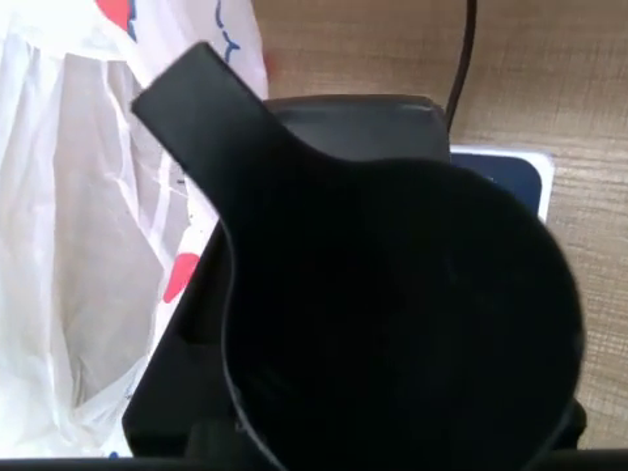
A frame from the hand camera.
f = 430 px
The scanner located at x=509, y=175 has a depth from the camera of 0.167 metres.
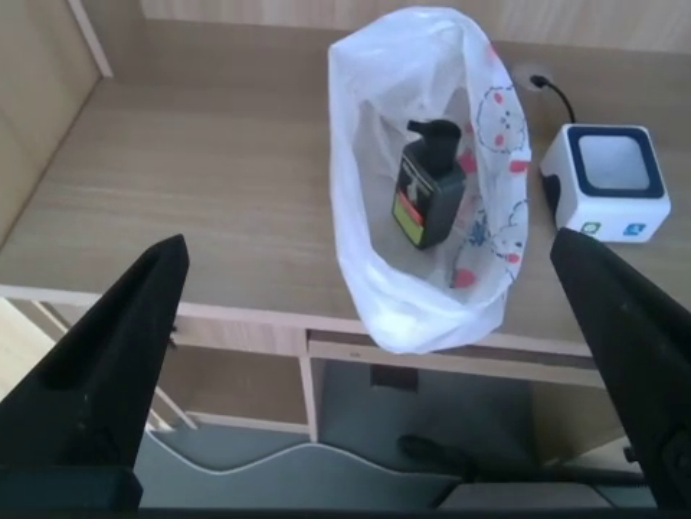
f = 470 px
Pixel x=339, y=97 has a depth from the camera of 0.473 metres.
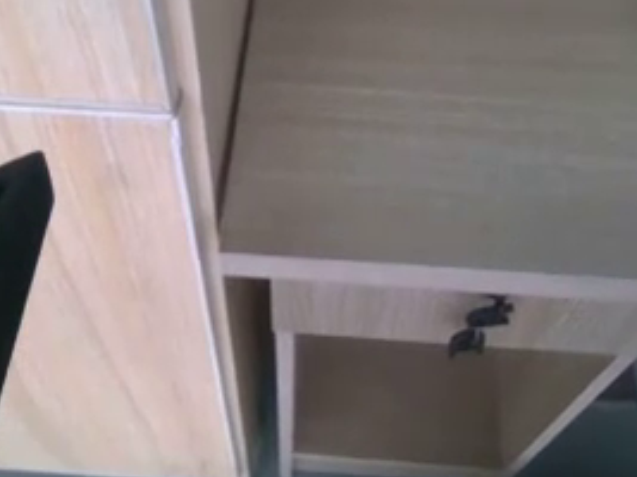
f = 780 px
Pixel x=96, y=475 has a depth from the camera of 1.020 metres.
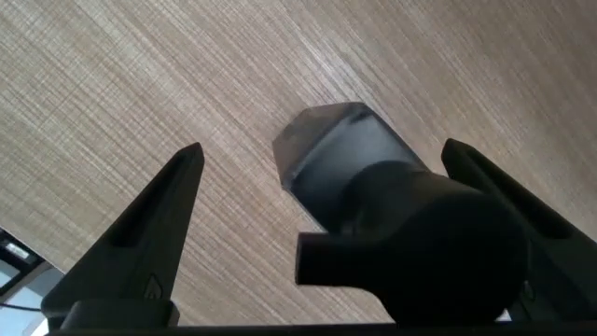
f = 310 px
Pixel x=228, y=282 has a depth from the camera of 0.193 metres.
